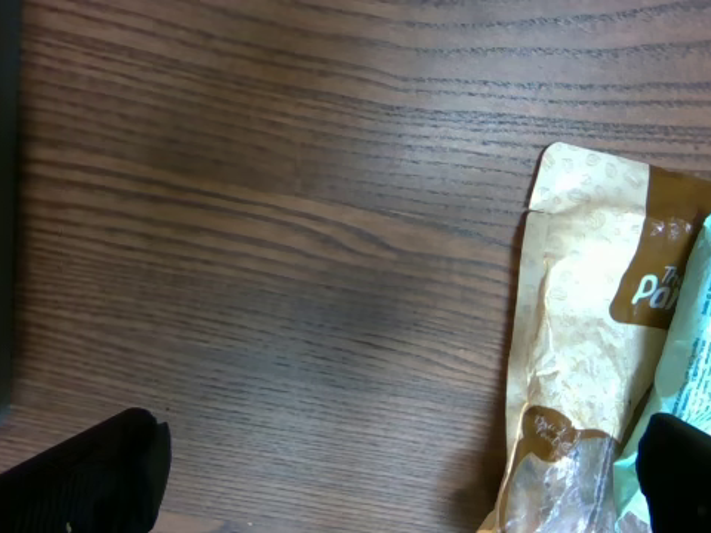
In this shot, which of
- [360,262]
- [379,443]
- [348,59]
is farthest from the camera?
[379,443]

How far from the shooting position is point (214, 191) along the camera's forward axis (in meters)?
0.189

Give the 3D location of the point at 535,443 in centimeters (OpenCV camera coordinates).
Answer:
(7.3, 7.2, 18.9)

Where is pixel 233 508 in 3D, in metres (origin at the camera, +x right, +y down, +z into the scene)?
(-0.058, 0.116, 0.233)

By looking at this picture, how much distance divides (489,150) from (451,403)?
0.366ft

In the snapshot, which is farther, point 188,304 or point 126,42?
point 188,304

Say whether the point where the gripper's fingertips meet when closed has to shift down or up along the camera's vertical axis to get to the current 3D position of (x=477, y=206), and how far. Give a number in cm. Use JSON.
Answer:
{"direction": "up", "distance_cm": 5.8}

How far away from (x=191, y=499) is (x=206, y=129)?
170 millimetres

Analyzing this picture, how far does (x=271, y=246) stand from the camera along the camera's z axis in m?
0.195

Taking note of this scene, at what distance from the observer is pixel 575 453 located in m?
0.185

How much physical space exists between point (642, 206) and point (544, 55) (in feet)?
0.230

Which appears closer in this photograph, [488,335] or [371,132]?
[371,132]

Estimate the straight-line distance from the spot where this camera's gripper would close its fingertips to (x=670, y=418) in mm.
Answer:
53

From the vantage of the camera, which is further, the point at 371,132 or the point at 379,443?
the point at 379,443

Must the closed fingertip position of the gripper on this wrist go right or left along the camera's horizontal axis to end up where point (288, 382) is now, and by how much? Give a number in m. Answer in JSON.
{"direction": "left", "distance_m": 0.035}

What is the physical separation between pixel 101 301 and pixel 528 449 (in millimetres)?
184

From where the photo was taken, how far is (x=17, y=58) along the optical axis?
176 millimetres

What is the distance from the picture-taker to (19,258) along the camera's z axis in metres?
0.199

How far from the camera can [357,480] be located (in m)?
0.227

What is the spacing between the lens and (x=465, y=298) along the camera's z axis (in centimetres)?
19.9

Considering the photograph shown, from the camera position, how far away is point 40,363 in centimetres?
21.2

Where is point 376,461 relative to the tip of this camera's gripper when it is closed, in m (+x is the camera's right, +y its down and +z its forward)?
(0.004, 0.057, 0.129)

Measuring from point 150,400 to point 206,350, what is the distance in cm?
3.6

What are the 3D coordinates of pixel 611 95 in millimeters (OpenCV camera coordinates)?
(97, -65, 174)

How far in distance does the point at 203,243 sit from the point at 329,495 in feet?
0.433

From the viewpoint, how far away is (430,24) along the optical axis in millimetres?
170

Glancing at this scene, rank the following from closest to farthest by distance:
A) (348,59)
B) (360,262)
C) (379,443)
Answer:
(348,59) < (360,262) < (379,443)
